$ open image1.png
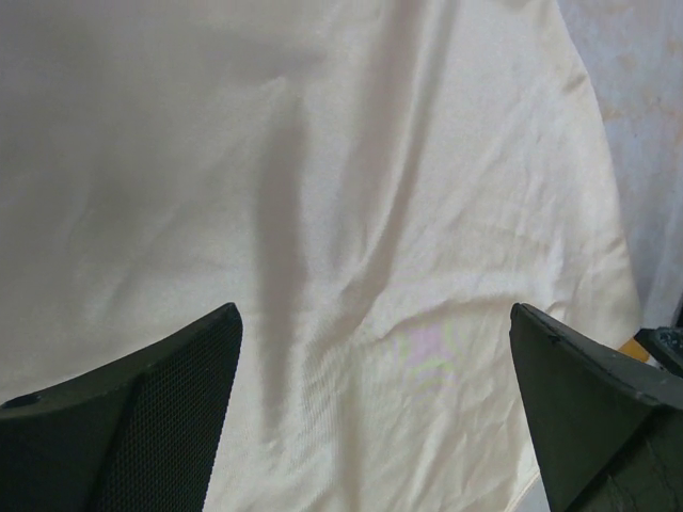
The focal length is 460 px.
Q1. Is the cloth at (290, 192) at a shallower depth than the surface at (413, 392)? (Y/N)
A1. Y

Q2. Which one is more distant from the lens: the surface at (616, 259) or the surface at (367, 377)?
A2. the surface at (616, 259)

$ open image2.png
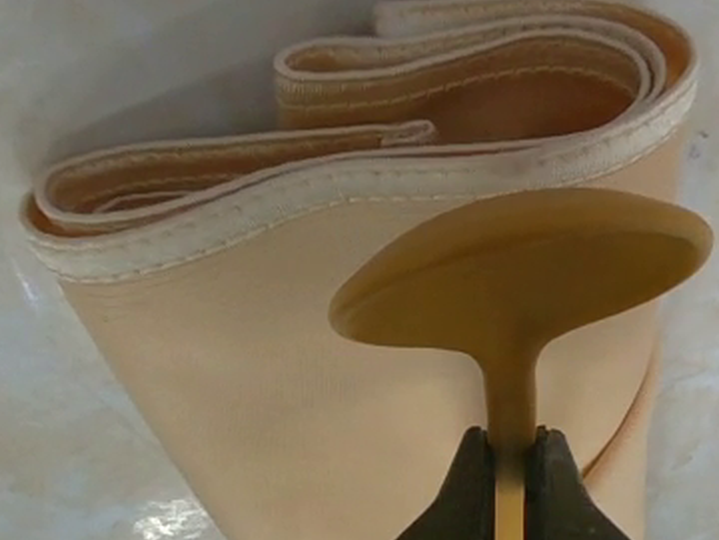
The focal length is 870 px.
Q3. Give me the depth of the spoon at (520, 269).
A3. 0.120 m

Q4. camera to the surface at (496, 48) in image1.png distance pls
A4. 0.275 m

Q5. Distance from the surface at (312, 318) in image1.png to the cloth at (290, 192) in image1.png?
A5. 0.066 m

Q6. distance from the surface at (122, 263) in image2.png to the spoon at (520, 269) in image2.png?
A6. 0.062 m

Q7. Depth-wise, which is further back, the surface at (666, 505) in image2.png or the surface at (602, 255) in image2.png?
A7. the surface at (666, 505) in image2.png

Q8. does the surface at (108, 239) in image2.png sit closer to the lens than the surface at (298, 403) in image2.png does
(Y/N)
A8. Y

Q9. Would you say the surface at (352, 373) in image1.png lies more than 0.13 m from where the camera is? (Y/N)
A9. Y

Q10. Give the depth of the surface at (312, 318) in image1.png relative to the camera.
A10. 0.240 m

